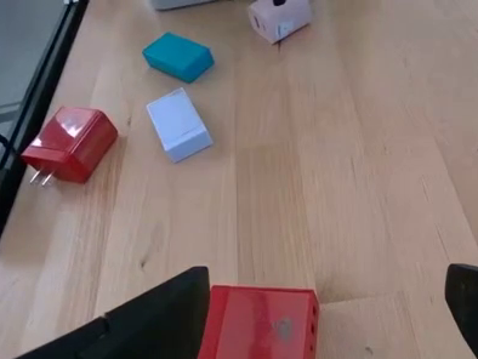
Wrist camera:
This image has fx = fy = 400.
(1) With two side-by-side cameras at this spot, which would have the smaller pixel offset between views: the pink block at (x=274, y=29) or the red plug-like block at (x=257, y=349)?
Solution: the pink block
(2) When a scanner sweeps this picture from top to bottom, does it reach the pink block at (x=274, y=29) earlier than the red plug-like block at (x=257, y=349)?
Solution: yes
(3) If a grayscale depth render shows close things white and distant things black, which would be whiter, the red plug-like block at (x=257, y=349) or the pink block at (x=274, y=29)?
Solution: the red plug-like block
